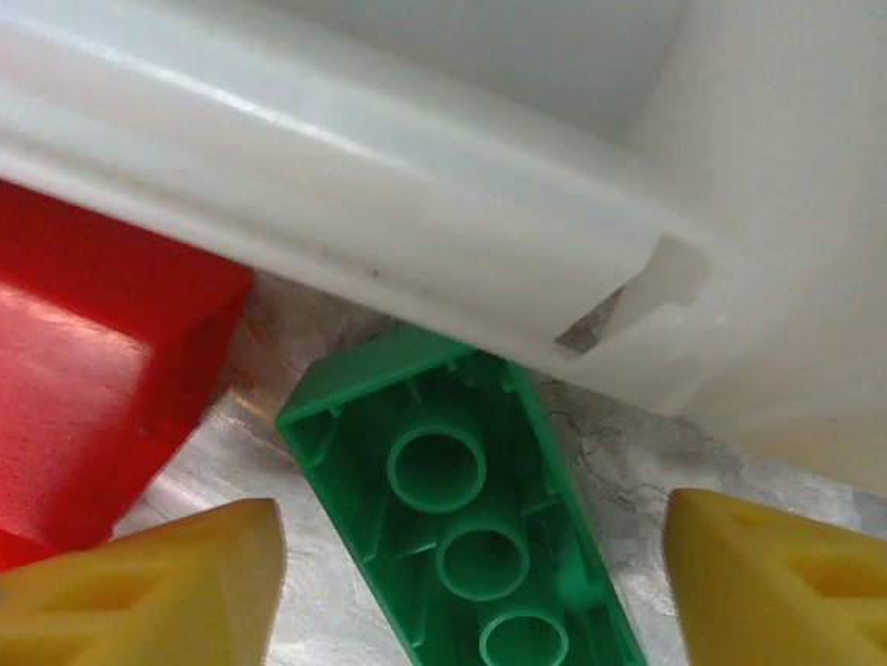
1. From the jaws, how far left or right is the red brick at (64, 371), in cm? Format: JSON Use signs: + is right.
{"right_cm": -4.5}
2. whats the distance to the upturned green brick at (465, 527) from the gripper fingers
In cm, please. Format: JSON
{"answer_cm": 1.1}
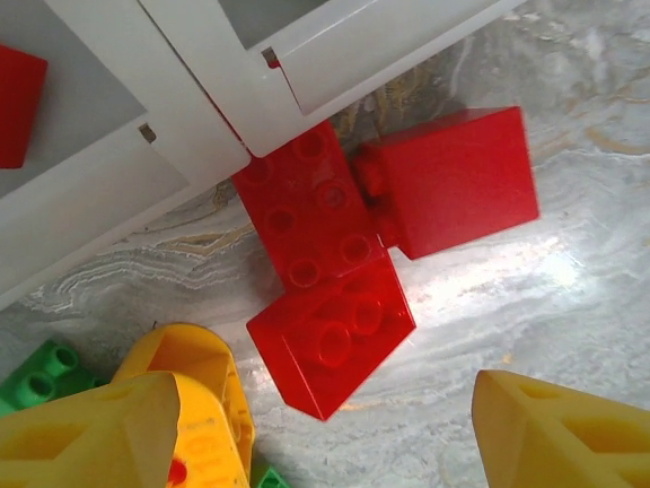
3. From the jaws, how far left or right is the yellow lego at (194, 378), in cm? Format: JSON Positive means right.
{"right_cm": -3.6}
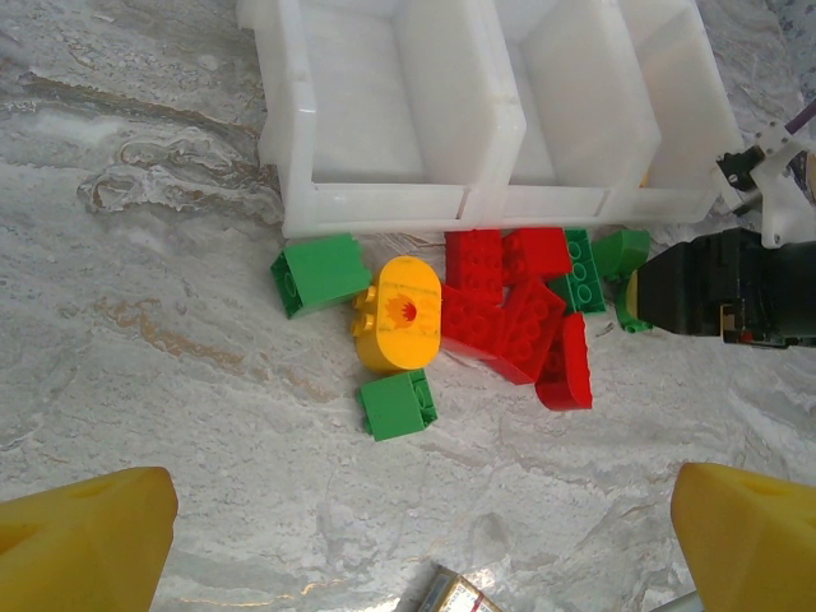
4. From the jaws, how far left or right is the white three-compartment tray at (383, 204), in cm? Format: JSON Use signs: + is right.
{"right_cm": -2.0}
